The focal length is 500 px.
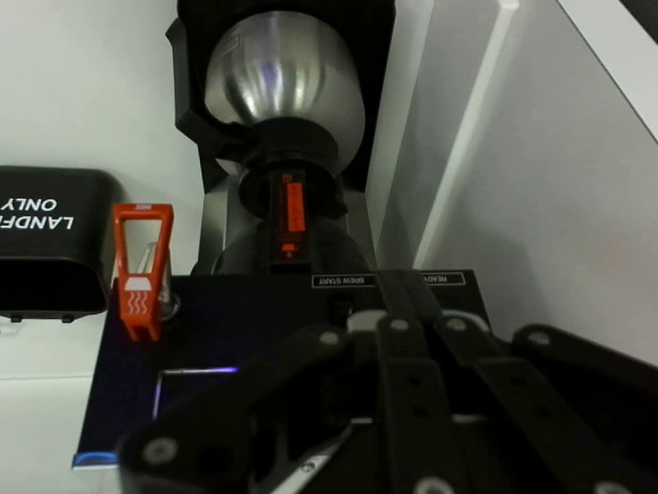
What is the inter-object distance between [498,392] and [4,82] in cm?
65.2

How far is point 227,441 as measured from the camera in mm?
88

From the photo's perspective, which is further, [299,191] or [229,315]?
[299,191]

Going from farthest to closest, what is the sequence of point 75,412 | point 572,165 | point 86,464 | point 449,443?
point 75,412 > point 572,165 > point 86,464 > point 449,443

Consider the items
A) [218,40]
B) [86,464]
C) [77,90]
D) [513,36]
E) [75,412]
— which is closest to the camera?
[86,464]

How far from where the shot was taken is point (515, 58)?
1.263 feet

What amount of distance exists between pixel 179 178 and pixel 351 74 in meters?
0.305

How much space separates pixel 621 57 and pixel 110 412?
1.091 feet

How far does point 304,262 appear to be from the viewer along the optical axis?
301mm

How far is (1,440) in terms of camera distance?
759 millimetres

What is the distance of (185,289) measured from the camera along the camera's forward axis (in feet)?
0.948

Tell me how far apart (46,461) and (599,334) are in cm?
78.8

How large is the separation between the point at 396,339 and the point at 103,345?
0.197m

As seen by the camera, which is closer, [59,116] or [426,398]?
[426,398]

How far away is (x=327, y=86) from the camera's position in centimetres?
48.4

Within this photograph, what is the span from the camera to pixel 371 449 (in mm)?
89

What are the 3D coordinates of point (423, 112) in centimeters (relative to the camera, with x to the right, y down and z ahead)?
(10.7, -15.3, 57.9)

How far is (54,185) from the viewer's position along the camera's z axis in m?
0.630

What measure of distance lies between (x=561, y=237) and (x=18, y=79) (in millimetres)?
583

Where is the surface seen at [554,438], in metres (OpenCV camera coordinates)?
(0.036, 0.031, 0.083)

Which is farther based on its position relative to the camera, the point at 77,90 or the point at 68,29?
the point at 77,90

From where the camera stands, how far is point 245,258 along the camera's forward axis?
1.174ft

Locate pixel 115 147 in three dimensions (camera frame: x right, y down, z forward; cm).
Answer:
(-27.9, -12.9, 64.4)
